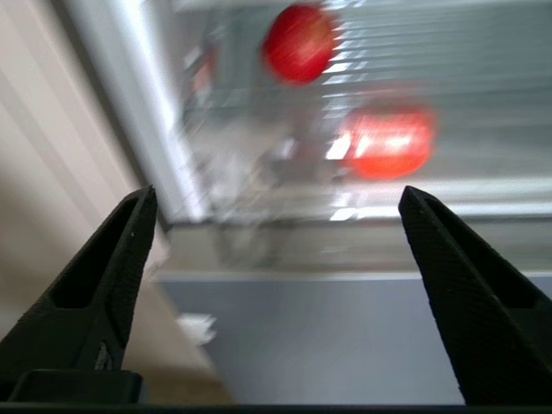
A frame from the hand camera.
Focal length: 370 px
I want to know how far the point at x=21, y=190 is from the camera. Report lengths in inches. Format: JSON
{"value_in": 15.3}
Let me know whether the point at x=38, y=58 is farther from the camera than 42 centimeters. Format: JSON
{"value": false}
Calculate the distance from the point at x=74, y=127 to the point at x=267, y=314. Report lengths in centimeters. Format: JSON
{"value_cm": 26.9}
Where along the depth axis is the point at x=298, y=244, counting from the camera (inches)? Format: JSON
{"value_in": 14.8}
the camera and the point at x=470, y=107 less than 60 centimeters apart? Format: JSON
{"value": true}
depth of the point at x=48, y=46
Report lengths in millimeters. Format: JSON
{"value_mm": 261}
